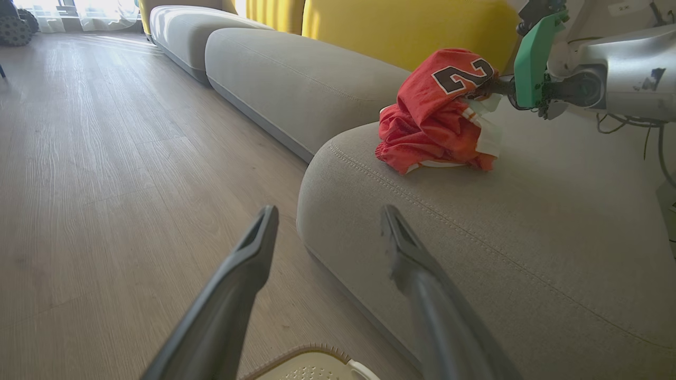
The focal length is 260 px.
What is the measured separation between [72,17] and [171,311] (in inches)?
143.49

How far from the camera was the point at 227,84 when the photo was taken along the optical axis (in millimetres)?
1262

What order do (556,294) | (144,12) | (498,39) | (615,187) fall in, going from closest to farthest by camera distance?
1. (556,294)
2. (615,187)
3. (498,39)
4. (144,12)

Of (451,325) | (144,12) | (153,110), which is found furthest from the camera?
(144,12)

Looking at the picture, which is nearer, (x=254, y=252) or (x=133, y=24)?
(x=254, y=252)

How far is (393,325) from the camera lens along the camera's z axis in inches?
16.38

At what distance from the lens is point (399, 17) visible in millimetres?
1161

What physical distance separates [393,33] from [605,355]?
129.7 centimetres

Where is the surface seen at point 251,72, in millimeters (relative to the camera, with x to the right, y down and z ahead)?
(-355, -464, 1081)

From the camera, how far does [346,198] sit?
429 millimetres

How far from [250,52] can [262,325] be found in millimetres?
1029

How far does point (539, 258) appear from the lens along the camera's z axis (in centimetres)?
29.5

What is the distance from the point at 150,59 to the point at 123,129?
132.9cm

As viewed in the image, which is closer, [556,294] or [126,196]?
[556,294]

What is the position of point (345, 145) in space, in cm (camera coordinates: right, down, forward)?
(1.8, -6.6, 46.2)

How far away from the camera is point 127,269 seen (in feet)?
1.849

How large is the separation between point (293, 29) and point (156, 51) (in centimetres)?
138.1

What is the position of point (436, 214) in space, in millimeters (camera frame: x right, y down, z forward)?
(135, 43, 344)

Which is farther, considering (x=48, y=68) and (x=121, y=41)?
(x=121, y=41)

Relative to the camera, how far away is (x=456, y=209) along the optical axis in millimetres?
342

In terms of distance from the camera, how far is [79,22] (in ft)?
8.250

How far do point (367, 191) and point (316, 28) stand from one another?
1.508m

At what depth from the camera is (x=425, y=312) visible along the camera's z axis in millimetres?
70
